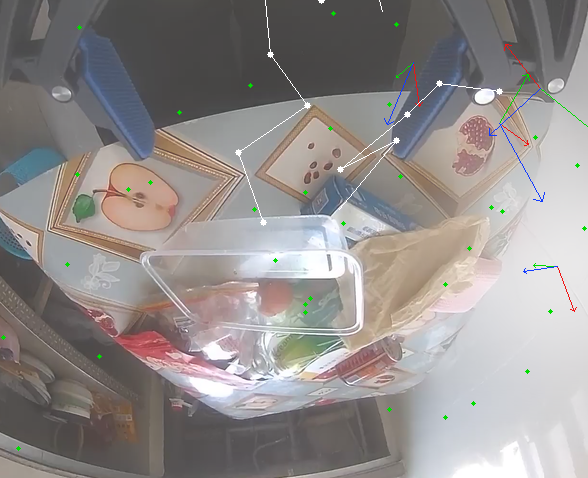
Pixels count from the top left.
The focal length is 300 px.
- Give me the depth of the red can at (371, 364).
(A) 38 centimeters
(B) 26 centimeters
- A
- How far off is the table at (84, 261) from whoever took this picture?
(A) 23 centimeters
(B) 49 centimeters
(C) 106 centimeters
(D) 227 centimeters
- A
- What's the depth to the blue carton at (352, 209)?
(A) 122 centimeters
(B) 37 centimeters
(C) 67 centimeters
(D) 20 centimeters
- D
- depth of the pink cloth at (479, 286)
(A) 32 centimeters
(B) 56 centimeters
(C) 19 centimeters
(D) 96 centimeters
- A
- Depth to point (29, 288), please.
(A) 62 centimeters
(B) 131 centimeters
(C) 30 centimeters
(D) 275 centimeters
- A
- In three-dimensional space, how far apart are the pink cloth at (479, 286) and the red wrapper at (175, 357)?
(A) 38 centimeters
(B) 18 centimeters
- A
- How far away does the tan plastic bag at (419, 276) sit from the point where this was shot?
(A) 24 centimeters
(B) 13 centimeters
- A
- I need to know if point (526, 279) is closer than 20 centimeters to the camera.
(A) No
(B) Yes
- A
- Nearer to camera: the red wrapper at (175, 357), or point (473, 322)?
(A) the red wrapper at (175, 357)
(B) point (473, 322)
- A
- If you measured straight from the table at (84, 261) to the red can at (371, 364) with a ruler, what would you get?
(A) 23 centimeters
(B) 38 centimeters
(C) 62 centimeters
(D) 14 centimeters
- B
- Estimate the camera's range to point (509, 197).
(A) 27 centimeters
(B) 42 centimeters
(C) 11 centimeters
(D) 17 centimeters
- A
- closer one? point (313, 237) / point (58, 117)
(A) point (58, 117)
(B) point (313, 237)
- B
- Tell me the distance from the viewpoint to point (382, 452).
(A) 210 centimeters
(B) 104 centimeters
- B
